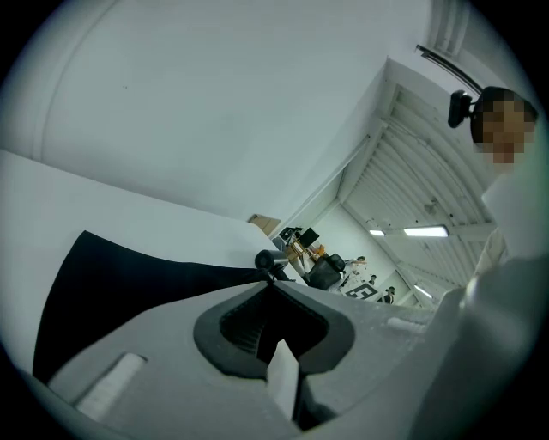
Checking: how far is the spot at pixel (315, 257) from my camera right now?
408.3 cm
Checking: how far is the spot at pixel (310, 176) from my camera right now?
118.7 cm
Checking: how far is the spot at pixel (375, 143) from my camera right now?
150.1 cm
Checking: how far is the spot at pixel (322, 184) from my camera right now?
160.9 cm
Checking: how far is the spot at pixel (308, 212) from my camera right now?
327.4 cm
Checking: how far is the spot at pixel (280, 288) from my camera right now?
9.6 cm
